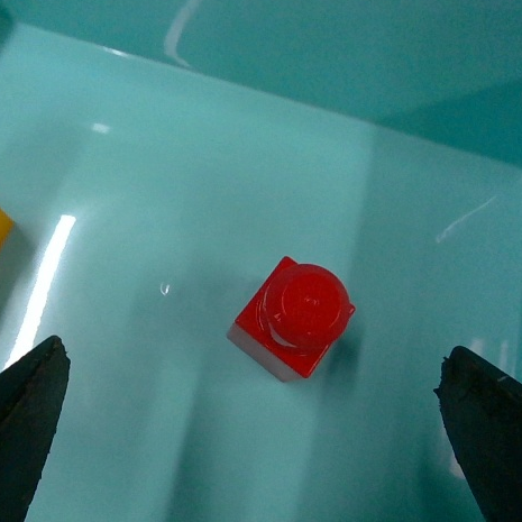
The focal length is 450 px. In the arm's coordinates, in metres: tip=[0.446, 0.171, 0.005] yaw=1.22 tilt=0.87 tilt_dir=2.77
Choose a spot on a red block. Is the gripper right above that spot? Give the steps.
Red block: pixel (293, 316)
Where the gripper would land: (229, 390)
Gap right in the picture ~ 0.015 m
Gap up in the picture ~ 0.017 m
Picture right, in the arm's axes = (cos(yaw), sin(yaw)) = (cos(1.22), sin(1.22)) = (0.344, 0.939)
Picture up, in the arm's axes = (-sin(yaw), cos(yaw)) = (-0.939, 0.344)
Move = gap right * picture right + gap up * picture up = 0.015 * (0.344, 0.939) + 0.017 * (-0.939, 0.344) = (-0.011, 0.020) m
Goal = tip + move = (0.446, 0.171) + (-0.011, 0.020) = (0.435, 0.191) m
Distance to move = sqrt((-0.011)**2 + 0.020**2) = 0.023 m
Lined up (within 0.02 m)? 0.023 >= 0.02, so no
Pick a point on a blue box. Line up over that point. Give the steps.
Blue box: pixel (237, 51)
Where the gripper would land: (229, 390)
Gap right in the picture ~ 0.002 m
Gap up in the picture ~ 0.139 m
Picture right, in the arm's axes = (cos(yaw), sin(yaw)) = (cos(1.22), sin(1.22)) = (0.344, 0.939)
Picture up, in the arm's axes = (-sin(yaw), cos(yaw)) = (-0.939, 0.344)
Move = gap right * picture right + gap up * picture up = 0.002 * (0.344, 0.939) + 0.139 * (-0.939, 0.344) = (-0.130, 0.050) m
Goal = tip + move = (0.446, 0.171) + (-0.130, 0.050) = (0.316, 0.221) m
Distance to move = sqrt((-0.130)**2 + 0.050**2) = 0.139 m
Lined up to begin with (within 0.02 m)? 0.139 >= 0.02, so no
